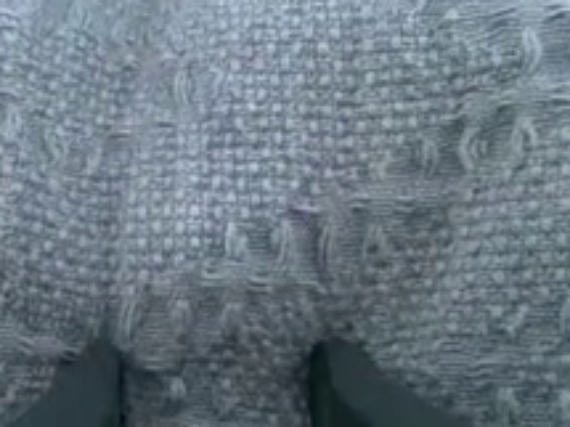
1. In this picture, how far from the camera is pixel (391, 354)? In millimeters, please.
107
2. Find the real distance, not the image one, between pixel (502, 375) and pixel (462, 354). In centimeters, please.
0.5
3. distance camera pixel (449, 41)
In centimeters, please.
11.4
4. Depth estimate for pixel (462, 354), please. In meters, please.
0.106
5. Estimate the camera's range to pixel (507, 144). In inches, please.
4.4
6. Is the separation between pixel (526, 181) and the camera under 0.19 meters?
Yes.
